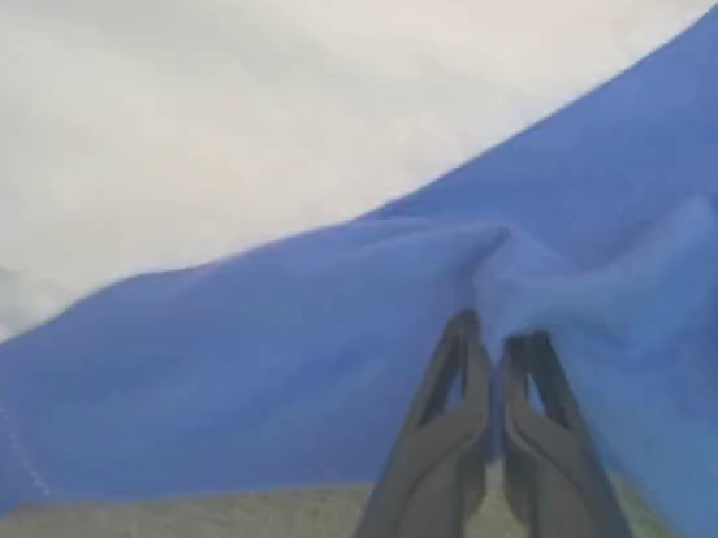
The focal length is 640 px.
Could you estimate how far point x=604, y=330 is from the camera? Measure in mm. 103 mm
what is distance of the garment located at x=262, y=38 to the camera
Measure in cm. 13.6 cm
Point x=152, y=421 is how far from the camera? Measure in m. 0.127 m
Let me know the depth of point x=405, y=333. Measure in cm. 11.5 cm
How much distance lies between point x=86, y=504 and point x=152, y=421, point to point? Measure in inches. 0.9 in
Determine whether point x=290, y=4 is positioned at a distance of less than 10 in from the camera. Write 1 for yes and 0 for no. 1
